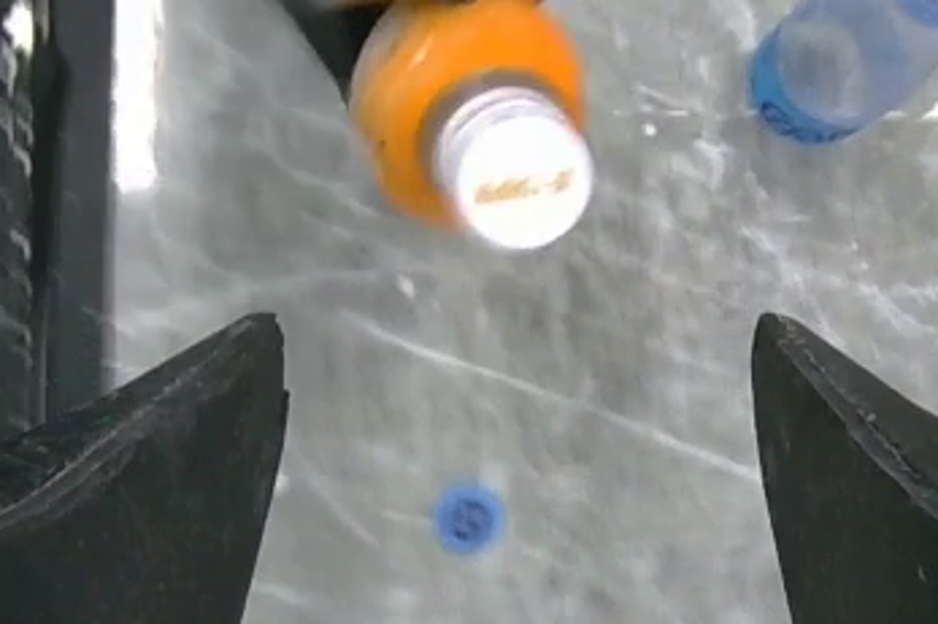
1. Of the bottle @ x=852, y=52 or the small round blue plastic cap @ x=469, y=514, which one would someone be wrong to call the one on the right in this photo?
The small round blue plastic cap.
2. Camera's view: is leftward or rightward the way to push the white cap @ x=512, y=168 so it ends up touching the bottle @ x=852, y=52?
Rightward.
3. If the small round blue plastic cap @ x=469, y=514 and the white cap @ x=512, y=168 swapped places, would the small round blue plastic cap @ x=469, y=514 look bigger to the camera afterward?
Yes.
4. Leaving out the nearer of the white cap @ x=512, y=168 and the small round blue plastic cap @ x=469, y=514 to the camera, is the white cap @ x=512, y=168 the one left?
No.
